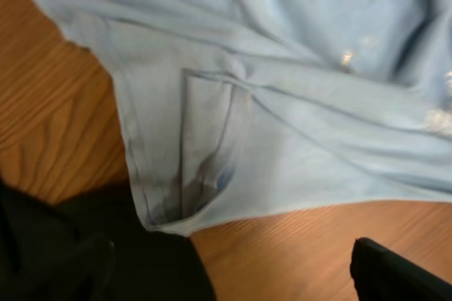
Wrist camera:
Measure the gap from the fingertips to the black garment at (43, 250). No need to be exact.
Around 23 cm, I'd say.
